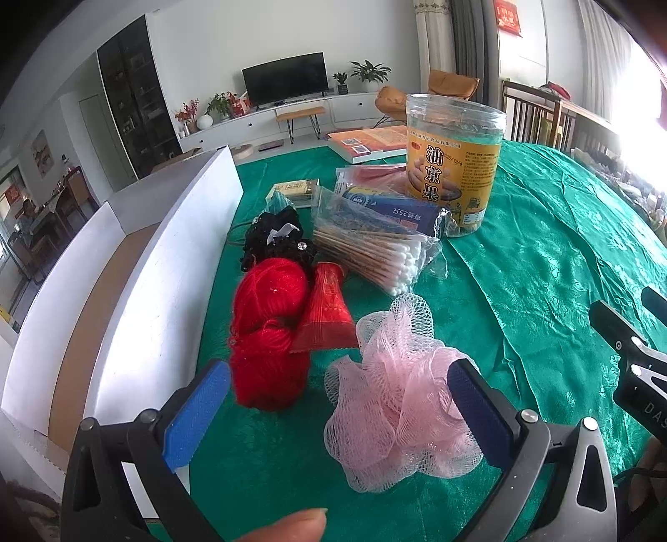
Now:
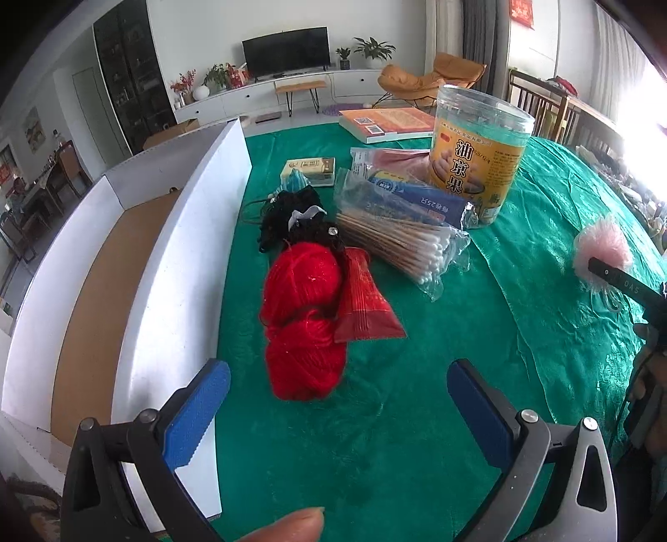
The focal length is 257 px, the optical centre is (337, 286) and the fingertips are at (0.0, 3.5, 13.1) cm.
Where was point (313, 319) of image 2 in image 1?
[271, 328]
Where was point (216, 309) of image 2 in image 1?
[198, 325]
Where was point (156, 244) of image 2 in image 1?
[137, 263]
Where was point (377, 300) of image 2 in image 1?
[336, 311]
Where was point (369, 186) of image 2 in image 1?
[343, 201]
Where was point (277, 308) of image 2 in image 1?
[240, 319]
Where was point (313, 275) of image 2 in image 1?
[276, 287]
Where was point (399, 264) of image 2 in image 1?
[371, 277]
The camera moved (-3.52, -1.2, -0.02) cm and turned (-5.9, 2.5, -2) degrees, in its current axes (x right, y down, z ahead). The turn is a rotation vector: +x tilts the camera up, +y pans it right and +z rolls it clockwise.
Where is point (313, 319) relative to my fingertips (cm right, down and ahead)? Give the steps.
In image 1: (271, 328)
Lens distortion: small
With the camera's turn undone = (271, 328) rotated by (5.9, -2.5, 2) degrees = (259, 299)
Disparity in x = 259 − 313 = -54 px
Pixels from centre = 259 − 337 = -78 px
Depth = (focal length × move right − pixels from centre × move ahead) / disparity = (257 × (-3.52) − (-78) × (-0.02)) / (-54) = (-904.64 − 1.56) / (-54) = -906.2 / (-54) = 16.8 cm
Right of the camera = (x − centre x) × depth / focal length = (313 − 337) × 16.8 / 257 = -1.6 cm
Down from the camera = (y − centre y) × depth / focal length = (319 − 286) × 16.8 / 257 = 2.2 cm
From the fingertips = (right, down, depth) − fingertips = (-1.6, 2.2, 16.8) − (0.0, 3.5, 13.1) = (-1.6, -1.3, 3.7) cm
Between the fingers? no
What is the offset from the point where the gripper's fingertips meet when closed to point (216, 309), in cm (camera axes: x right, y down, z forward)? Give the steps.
In image 1: (198, 325)
Lens distortion: too large to triangulate
Depth ≈ 22.4 cm
Right of the camera ≈ -11.4 cm
Down from the camera ≈ 2.2 cm
From the fingertips = (right, down, depth) − fingertips = (-11.4, 2.2, 22.4) − (0.0, 3.5, 13.1) = (-11.4, -1.3, 9.3) cm
Between the fingers? no
